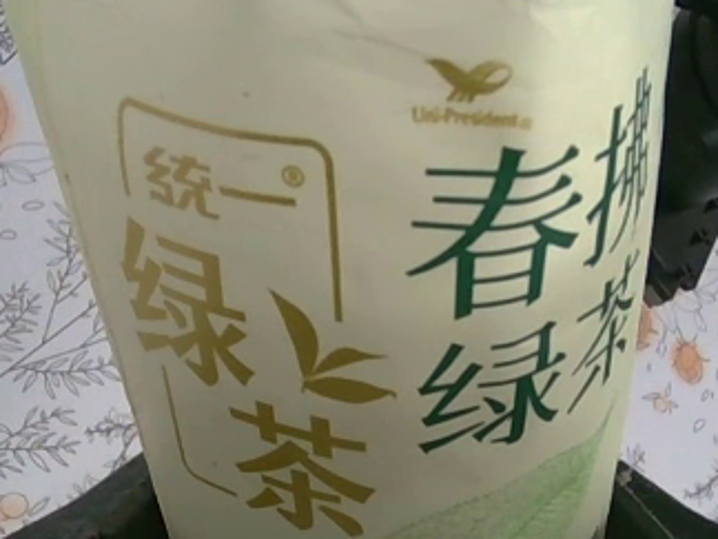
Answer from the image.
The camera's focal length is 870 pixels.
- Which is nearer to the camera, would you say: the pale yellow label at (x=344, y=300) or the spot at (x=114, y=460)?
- The pale yellow label at (x=344, y=300), it seems.
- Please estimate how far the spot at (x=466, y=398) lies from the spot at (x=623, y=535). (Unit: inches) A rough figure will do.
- 2 in or so.
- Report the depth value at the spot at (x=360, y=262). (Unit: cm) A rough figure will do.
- Somewhere near 8 cm.
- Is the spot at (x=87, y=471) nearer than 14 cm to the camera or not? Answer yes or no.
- No
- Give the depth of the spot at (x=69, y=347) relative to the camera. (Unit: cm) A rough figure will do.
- 33 cm or so.
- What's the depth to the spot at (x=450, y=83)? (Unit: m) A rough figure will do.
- The camera is 0.07 m from the spot at (x=450, y=83).
